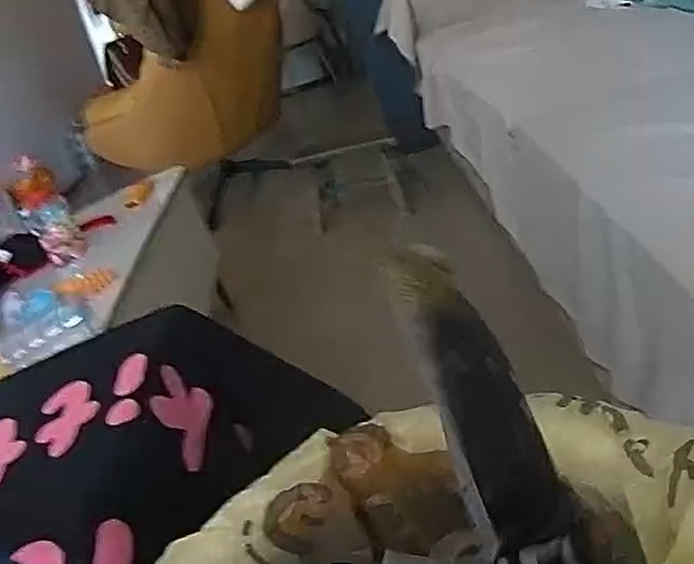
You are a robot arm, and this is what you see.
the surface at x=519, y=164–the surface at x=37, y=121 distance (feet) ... 13.2
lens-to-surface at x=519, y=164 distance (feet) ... 3.1
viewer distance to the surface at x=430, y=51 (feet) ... 5.4
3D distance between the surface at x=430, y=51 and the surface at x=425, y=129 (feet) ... 1.9
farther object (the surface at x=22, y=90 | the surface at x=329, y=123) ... surface at x=22, y=90
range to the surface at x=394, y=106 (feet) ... 7.3
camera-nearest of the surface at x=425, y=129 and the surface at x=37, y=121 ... surface at x=425, y=129
